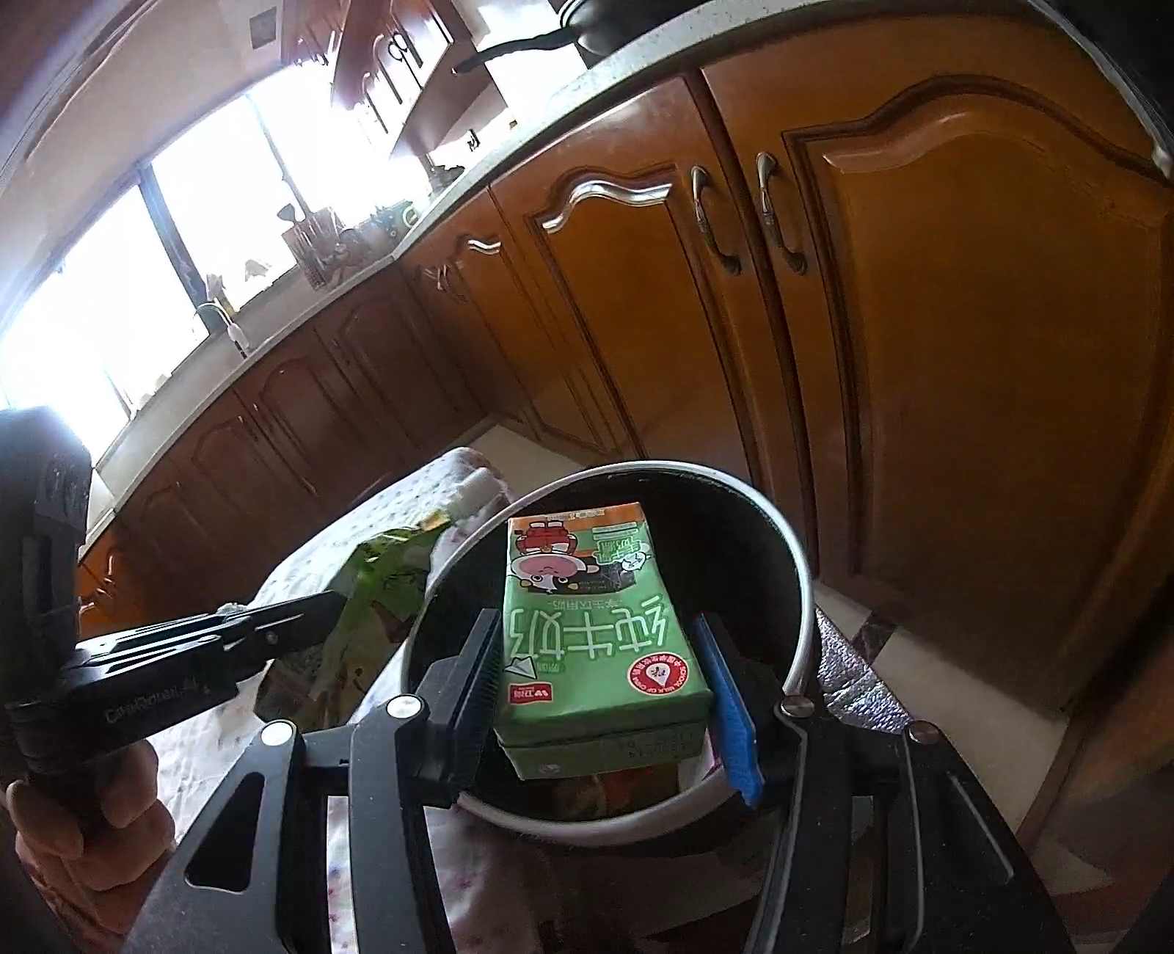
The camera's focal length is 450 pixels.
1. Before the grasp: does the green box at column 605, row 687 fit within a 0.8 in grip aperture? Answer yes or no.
no
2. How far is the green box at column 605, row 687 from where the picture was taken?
9.6 cm
